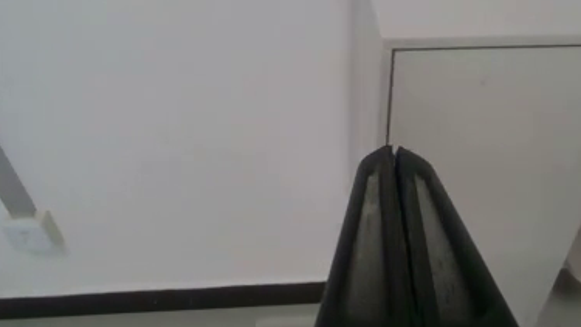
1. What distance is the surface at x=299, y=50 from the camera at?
About 80.7 cm
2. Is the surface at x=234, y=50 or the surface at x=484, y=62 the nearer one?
The surface at x=484, y=62
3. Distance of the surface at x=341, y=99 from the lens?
About 86.3 cm
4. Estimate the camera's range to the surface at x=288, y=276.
About 116.9 cm
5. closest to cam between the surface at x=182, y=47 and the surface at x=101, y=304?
The surface at x=182, y=47
